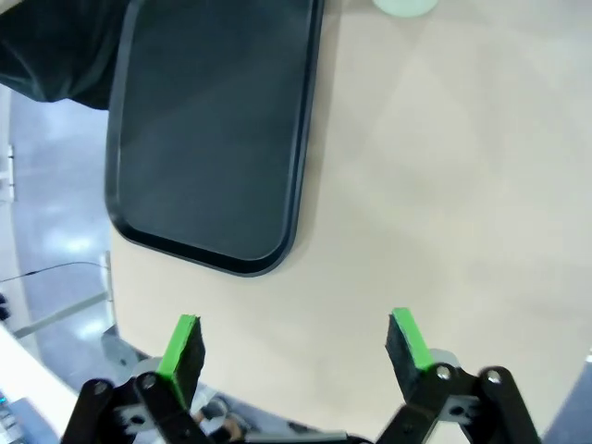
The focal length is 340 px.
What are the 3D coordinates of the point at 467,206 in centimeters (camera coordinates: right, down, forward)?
(14.0, -1.7, 24.8)

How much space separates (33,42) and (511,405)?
0.527m

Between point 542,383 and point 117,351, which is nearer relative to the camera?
point 542,383

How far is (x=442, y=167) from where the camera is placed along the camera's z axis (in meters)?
0.250

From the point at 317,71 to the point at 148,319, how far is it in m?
0.367

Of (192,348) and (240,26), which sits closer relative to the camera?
(192,348)

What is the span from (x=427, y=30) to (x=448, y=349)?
0.281 metres

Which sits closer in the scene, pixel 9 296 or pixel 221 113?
pixel 221 113

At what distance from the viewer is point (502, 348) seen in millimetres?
253

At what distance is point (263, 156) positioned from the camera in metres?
0.302

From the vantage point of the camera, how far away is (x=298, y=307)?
1.052 feet

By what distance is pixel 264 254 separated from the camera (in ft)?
1.052

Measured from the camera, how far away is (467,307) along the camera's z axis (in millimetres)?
261

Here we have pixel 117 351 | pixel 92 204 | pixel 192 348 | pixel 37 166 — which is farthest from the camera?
pixel 37 166

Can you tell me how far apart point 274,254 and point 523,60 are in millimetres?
285

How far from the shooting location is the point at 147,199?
0.364m

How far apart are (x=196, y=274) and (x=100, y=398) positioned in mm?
287

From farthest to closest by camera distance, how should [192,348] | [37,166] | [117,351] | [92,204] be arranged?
[37,166] > [92,204] > [117,351] > [192,348]

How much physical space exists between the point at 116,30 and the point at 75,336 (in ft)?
8.185

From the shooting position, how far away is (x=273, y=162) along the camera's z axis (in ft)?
0.981

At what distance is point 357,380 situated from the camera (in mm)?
312

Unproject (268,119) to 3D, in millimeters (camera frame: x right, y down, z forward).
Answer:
(-24, -98, 293)

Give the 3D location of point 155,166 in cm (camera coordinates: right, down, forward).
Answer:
(-15.8, -6.8, 35.1)
